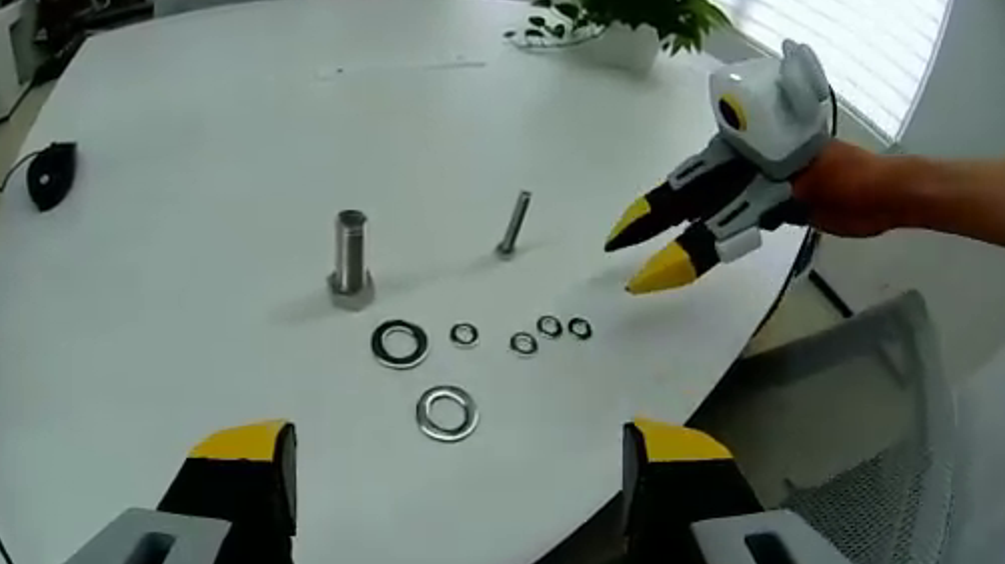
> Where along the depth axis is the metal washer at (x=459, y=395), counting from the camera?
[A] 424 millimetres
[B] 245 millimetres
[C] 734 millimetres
[B]
